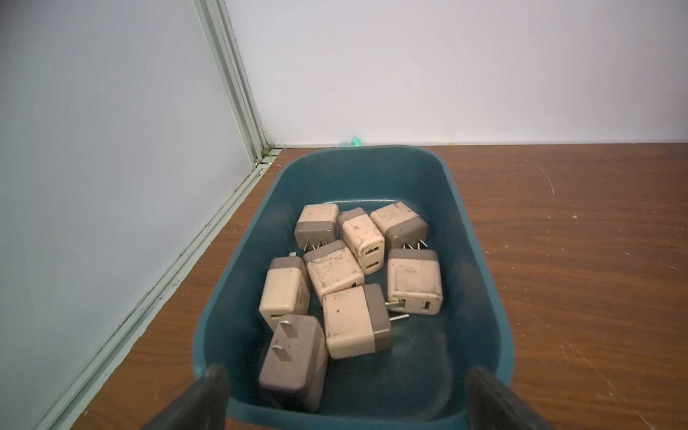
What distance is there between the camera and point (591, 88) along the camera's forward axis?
1.192ft

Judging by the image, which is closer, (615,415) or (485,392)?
(485,392)

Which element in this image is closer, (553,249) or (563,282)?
(563,282)

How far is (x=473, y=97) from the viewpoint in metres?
0.400

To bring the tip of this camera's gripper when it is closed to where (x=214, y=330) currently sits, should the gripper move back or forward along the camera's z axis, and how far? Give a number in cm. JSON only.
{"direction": "forward", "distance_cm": 4.2}

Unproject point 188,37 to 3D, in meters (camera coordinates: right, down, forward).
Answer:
(-0.220, -0.247, 0.340)

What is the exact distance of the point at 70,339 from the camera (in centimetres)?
22.0

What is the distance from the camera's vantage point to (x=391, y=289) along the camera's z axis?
0.582ft

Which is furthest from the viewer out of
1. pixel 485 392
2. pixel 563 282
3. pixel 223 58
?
pixel 223 58

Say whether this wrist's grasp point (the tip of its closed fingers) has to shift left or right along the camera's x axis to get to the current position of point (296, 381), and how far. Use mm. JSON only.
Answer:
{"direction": "left", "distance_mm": 25}

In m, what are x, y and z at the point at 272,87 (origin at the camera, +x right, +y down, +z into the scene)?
(-0.131, -0.236, 0.444)

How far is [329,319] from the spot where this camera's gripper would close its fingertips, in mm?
68

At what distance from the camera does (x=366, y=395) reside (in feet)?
0.504

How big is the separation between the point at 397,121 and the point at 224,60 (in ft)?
1.012

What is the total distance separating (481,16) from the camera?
1.100 feet

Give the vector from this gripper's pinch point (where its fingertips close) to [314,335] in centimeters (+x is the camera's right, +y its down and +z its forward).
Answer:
(-1.8, 1.2, 4.9)

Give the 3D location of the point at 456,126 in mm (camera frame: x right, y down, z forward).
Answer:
(202, -163, 431)

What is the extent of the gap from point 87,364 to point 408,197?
0.352m

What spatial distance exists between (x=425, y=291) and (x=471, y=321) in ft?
0.109

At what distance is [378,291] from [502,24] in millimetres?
401

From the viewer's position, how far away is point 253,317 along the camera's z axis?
174mm

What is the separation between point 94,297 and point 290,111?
382 millimetres

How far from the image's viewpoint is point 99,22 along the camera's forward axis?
0.789 ft

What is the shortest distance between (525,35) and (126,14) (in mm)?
502

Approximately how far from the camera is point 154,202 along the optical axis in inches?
11.79

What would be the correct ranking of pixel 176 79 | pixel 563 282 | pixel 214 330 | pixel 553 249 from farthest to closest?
pixel 176 79, pixel 553 249, pixel 563 282, pixel 214 330

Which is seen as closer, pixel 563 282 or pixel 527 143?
pixel 563 282
